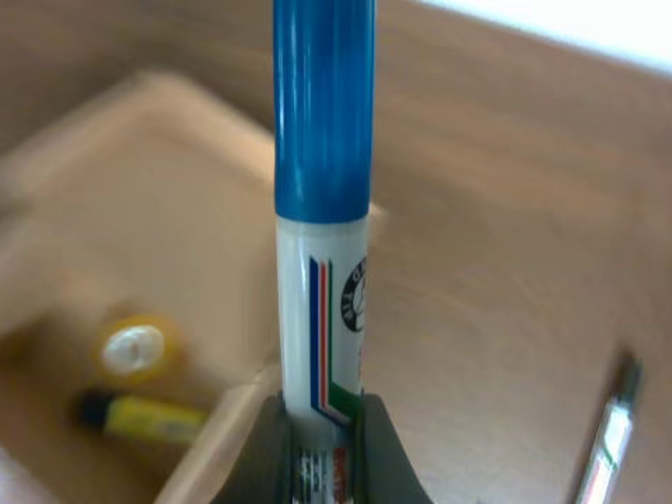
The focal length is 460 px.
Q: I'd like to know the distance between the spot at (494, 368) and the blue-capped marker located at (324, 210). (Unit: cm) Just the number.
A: 32.8
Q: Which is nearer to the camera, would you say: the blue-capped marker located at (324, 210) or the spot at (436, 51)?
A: blue-capped marker located at (324, 210)
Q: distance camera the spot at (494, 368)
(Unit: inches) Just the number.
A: 14.0
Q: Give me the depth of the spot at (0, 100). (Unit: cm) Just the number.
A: 40.8
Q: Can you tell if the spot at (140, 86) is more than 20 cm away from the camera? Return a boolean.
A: True
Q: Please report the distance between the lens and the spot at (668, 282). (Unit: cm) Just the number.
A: 35.2
